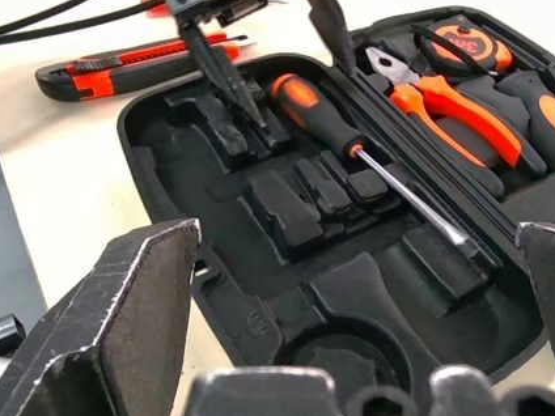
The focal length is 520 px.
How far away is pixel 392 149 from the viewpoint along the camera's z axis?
0.296 metres

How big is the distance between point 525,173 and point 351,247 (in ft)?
0.368

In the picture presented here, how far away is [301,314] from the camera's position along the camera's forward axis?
233 mm

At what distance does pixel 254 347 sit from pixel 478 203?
136 mm

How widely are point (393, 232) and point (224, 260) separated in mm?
90

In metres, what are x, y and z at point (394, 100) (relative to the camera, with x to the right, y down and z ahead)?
(0.073, -0.067, 0.320)

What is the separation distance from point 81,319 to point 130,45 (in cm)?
37.9

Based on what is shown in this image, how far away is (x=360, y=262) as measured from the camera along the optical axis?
243 mm

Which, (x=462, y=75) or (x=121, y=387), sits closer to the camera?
(x=121, y=387)

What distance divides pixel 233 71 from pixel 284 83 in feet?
0.115

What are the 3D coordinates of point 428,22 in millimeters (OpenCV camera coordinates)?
(113, -138, 380)

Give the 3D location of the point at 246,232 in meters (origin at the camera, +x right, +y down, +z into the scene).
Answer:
(-0.015, 0.013, 0.278)

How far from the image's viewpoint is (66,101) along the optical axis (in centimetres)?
36.0

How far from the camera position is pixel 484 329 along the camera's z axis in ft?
0.762

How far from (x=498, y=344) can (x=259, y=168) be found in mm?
162

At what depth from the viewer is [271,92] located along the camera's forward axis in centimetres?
33.8

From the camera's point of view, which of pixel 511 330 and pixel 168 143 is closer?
pixel 511 330

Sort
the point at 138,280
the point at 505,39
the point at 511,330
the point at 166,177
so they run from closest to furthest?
the point at 138,280 < the point at 511,330 < the point at 166,177 < the point at 505,39

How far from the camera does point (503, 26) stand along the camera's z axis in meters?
0.363

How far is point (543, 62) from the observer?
13.38 inches

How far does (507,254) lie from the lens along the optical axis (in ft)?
0.786

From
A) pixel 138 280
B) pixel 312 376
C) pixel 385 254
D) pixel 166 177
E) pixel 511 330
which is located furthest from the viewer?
pixel 166 177

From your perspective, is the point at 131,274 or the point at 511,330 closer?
the point at 131,274
